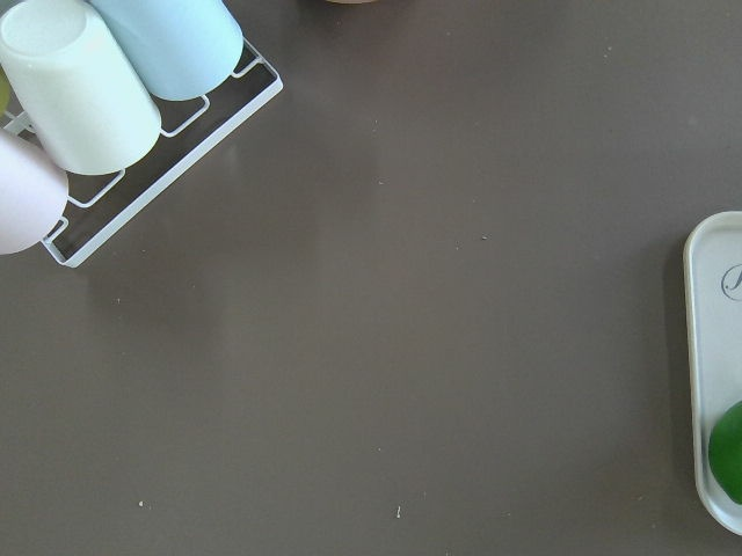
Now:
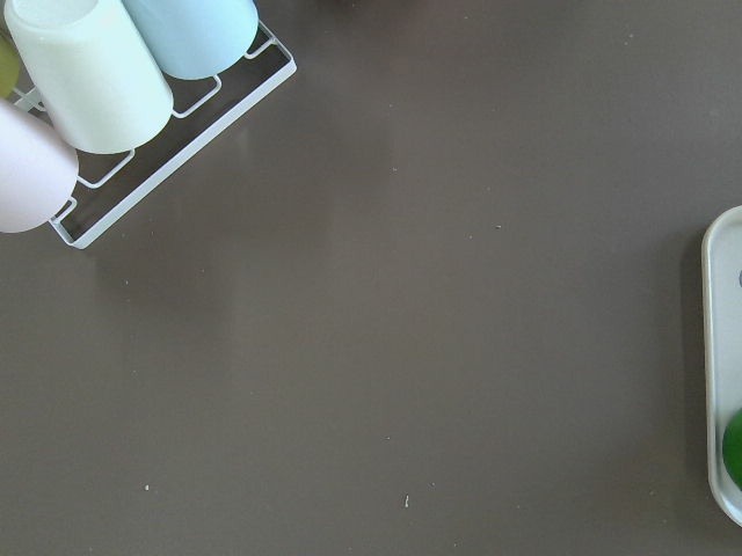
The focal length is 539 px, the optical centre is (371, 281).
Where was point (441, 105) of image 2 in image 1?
[425, 120]
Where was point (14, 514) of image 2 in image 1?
[9, 533]
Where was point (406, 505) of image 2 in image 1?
[398, 516]
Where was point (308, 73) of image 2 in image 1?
[295, 90]
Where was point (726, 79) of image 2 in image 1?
[703, 89]
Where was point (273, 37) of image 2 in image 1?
[259, 56]
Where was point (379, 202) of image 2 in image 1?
[367, 216]
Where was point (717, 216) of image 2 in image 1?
[697, 223]
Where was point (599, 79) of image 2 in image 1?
[580, 91]
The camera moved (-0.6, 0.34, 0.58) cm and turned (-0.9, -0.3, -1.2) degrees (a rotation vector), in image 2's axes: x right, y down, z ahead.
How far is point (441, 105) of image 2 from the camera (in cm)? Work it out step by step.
Match in image 1: (425, 120)
Lens distortion: small
Corrected for the turn = (425, 120) rotated by (0.9, 0.3, 1.2) degrees = (432, 112)
Disparity in x = 432 - 441 = -9 px, too small to triangulate
Depth by eye: about 41.9 cm
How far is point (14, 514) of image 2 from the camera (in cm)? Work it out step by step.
Match in image 1: (9, 533)
Lens distortion: small
Corrected for the turn = (9, 533) rotated by (0.9, 0.3, 1.2) degrees = (11, 514)
Disparity in x = 11 - 14 = -3 px, too small to triangulate
Depth by eye: about 39.4 cm
